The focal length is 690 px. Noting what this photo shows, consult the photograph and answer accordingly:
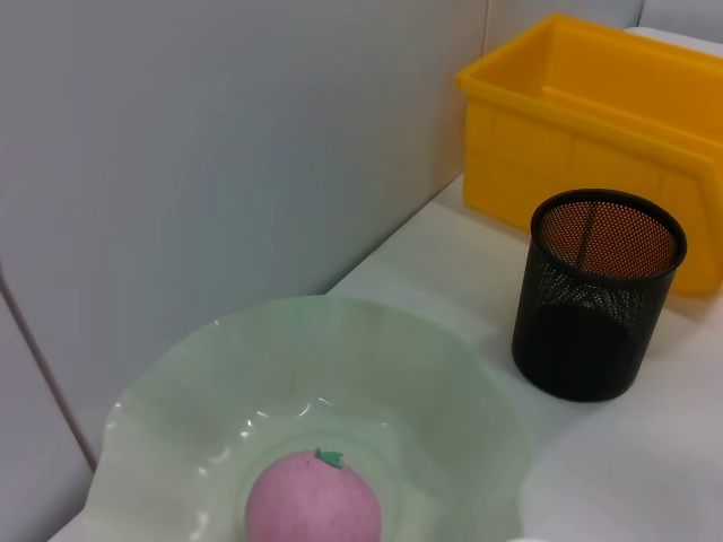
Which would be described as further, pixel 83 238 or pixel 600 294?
pixel 600 294

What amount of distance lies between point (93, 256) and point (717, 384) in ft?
1.237

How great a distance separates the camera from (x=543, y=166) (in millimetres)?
496

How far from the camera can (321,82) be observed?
0.412 meters

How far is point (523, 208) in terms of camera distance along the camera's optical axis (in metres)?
0.535

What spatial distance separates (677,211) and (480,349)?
0.153 meters

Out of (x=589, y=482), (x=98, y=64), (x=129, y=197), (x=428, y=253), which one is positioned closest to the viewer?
(x=98, y=64)

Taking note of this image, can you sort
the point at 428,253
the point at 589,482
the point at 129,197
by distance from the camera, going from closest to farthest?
1. the point at 129,197
2. the point at 589,482
3. the point at 428,253

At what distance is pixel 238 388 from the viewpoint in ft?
1.346

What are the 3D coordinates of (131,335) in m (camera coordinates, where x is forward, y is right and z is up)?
(0.371, -0.119, -0.034)

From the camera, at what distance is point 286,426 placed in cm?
41.9

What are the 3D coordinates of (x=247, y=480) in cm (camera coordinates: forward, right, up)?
(39.2, -6.0, -11.8)

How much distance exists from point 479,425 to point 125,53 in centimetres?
25.4

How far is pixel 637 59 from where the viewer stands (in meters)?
0.535

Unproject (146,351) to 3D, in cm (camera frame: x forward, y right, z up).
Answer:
(38.5, -11.5, -4.4)

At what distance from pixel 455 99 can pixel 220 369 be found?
0.295 metres

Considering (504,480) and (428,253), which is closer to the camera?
(504,480)

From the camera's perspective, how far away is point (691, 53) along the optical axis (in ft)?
1.684

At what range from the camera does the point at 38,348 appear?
12.81 inches

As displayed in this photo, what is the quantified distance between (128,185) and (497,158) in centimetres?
29.3

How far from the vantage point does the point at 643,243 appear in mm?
416

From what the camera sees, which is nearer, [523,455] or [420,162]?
[523,455]

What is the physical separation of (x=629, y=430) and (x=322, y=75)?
0.280m
